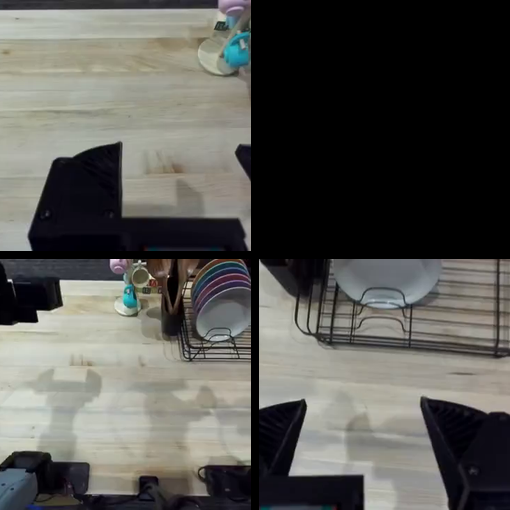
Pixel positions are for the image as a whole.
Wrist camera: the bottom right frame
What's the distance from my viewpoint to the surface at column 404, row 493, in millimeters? 453 mm
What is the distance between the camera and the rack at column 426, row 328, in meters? 0.500 m
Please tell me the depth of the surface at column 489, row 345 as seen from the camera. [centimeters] 50.4 cm
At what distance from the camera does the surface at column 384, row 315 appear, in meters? 0.499 m
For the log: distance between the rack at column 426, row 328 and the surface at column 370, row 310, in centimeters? 11.5 cm
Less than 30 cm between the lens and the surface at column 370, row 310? nope
